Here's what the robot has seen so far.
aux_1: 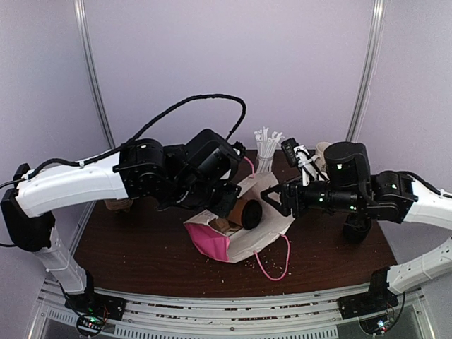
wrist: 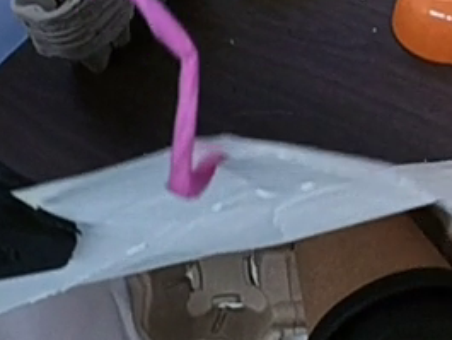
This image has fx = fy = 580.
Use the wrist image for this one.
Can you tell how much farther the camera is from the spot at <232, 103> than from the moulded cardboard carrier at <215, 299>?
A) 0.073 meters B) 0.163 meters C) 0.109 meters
B
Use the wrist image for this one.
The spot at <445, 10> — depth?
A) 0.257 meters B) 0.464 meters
B
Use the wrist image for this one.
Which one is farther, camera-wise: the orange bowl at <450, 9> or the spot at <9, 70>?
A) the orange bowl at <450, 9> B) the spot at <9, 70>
B
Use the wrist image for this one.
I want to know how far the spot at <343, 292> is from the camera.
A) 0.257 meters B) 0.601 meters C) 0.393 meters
A
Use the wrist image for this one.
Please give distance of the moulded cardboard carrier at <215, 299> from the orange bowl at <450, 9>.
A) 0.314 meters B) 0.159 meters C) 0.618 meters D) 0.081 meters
A
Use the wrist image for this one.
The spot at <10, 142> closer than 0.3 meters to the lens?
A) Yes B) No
B
